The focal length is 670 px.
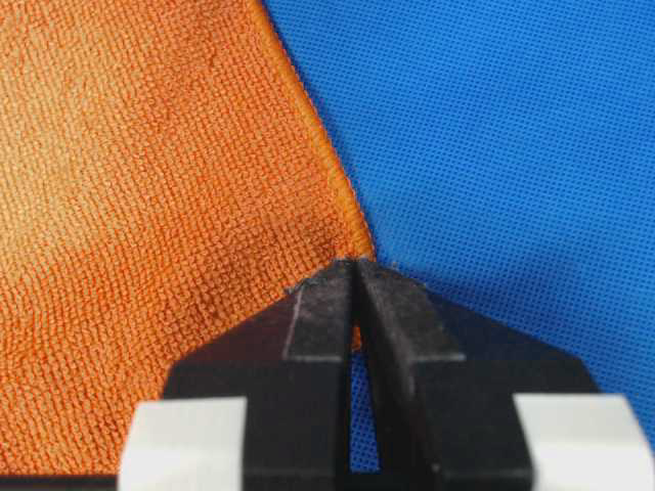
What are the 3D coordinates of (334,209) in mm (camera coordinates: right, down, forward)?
(3, -12, 169)

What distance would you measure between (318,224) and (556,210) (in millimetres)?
57

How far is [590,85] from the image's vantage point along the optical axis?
0.508ft

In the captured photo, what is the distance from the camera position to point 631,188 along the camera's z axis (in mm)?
150

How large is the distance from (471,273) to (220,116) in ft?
0.249

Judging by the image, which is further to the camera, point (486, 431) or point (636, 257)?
point (636, 257)

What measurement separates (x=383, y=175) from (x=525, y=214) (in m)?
0.033

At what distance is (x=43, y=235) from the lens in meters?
0.168

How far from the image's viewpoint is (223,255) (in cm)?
16.7

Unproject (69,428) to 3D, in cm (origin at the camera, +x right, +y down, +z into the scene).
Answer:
(-6.3, 4.3, 16.3)

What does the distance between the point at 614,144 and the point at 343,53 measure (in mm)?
66

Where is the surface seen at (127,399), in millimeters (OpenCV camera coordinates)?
(-48, 36, 164)

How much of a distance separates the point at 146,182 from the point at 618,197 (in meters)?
0.114

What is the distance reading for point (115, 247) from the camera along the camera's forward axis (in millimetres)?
168

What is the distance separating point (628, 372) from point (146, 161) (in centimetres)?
12.5

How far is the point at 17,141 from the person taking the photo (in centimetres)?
17.1

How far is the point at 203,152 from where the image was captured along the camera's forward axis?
17.1 centimetres

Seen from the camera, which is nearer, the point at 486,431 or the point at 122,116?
the point at 486,431

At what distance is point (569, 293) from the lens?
148 mm

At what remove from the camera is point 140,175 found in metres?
0.170
